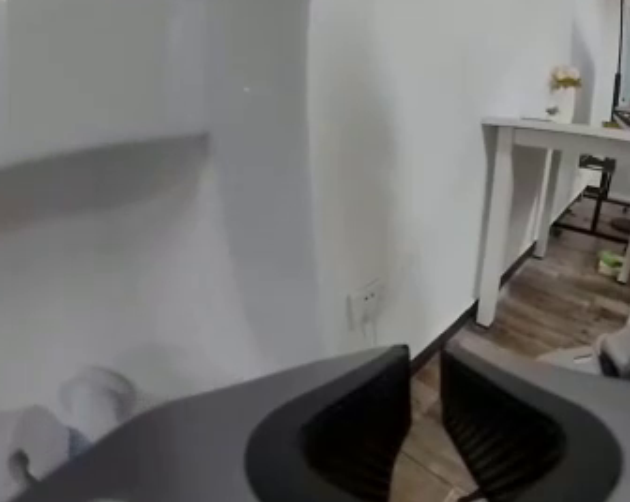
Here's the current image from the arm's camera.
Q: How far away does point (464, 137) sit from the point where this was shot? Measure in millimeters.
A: 595 mm
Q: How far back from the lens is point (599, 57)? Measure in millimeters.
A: 1293 mm
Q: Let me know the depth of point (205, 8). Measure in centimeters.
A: 25.9 cm
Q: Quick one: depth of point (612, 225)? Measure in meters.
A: 1.322 m
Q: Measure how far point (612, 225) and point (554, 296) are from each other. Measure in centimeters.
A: 130.6 cm
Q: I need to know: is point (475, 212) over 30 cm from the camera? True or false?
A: True
